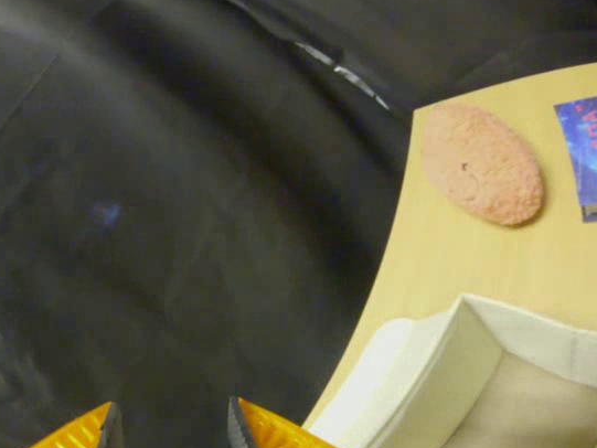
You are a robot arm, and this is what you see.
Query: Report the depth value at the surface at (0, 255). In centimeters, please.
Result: About 38.7 centimeters from the camera.
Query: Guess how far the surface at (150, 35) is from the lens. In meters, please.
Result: Around 0.546 meters.
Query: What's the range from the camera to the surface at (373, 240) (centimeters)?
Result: It's roughly 71.6 centimeters from the lens.
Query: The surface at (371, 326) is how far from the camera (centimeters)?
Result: Somewhere near 53.8 centimeters.
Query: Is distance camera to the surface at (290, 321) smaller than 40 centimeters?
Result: nope
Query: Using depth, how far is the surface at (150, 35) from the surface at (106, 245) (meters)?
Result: Roughly 0.450 meters.
